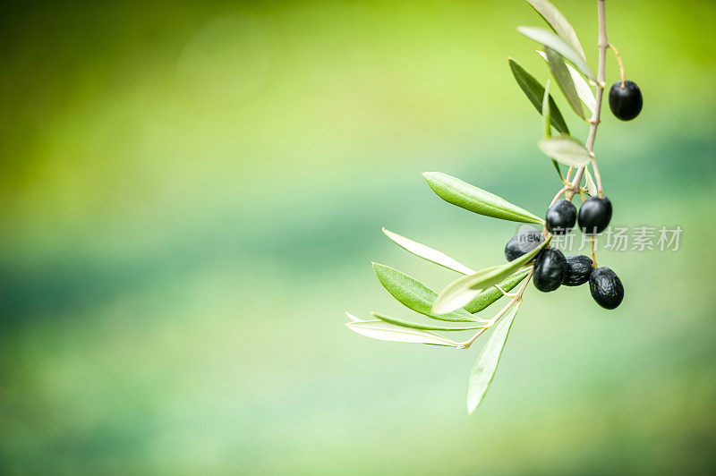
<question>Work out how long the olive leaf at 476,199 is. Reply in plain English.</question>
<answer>The maximum extent of the olive leaf at 476,199 is roughly 0.054 m.</answer>
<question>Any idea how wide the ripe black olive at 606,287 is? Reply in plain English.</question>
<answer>The ripe black olive at 606,287 has a width of 0.013 m.</answer>
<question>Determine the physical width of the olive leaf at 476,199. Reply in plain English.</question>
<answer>Width-wise, the olive leaf at 476,199 comes in at 0.010 m.</answer>
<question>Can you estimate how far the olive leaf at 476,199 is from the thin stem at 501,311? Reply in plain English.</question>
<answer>Measured in 3D, the distance from the thin stem at 501,311 to the olive leaf at 476,199 is 0.049 m.</answer>
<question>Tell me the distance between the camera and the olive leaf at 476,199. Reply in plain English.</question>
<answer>The olive leaf at 476,199 is at a depth of 0.315 m.</answer>
